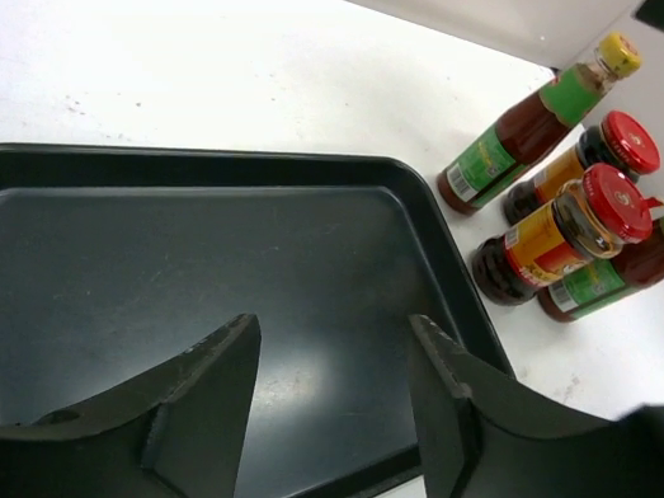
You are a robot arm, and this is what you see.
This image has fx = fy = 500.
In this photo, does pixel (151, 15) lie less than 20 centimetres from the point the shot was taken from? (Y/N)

N

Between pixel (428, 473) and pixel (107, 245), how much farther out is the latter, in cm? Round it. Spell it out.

eighteen centimetres

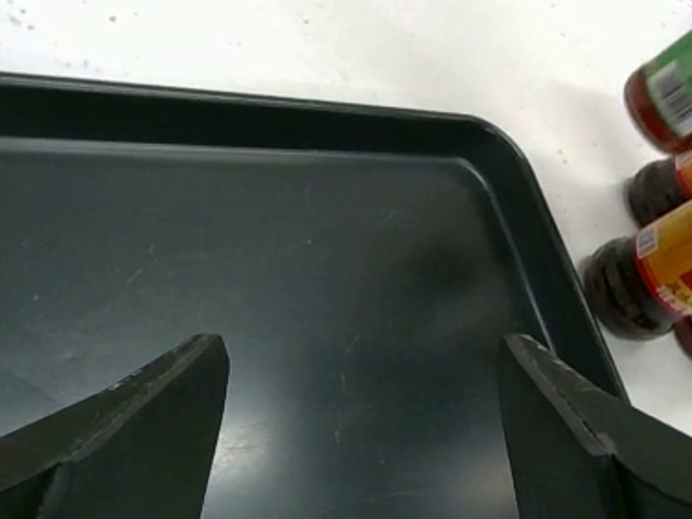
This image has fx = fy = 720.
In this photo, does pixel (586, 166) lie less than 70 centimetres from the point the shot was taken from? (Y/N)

Y

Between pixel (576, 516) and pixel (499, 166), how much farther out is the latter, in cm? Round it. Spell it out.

thirty-four centimetres

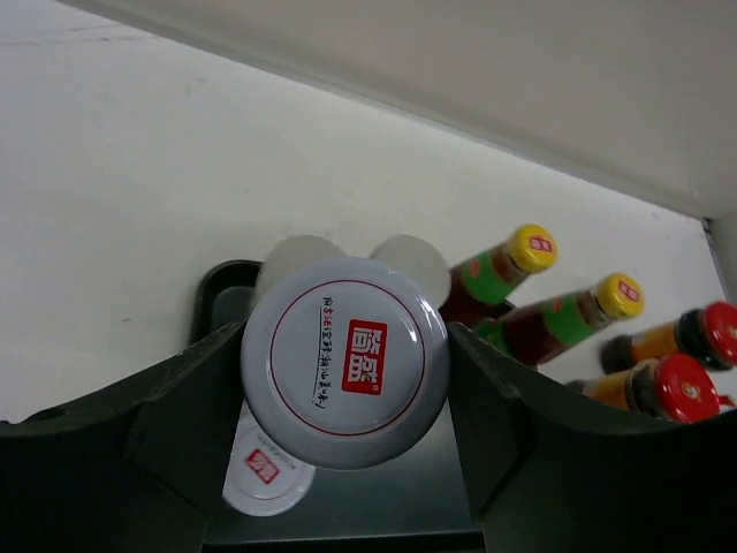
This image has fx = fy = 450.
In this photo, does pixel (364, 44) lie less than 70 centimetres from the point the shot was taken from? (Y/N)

Y

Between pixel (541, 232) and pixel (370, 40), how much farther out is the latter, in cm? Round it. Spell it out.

twenty-two centimetres

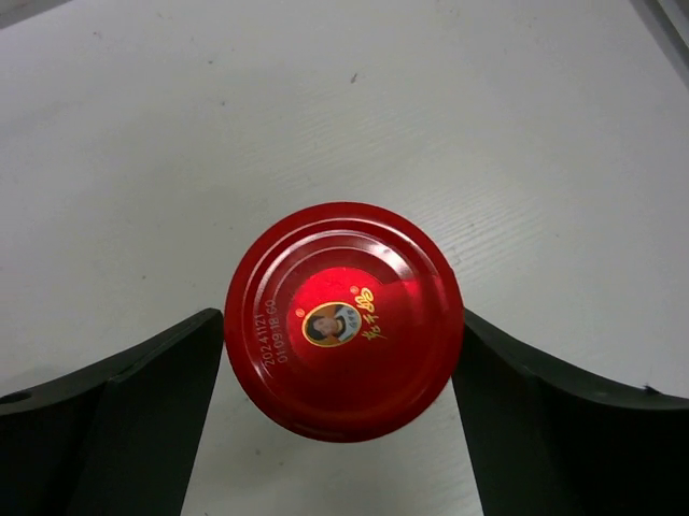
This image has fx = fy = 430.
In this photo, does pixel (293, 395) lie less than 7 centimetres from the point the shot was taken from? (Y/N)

N

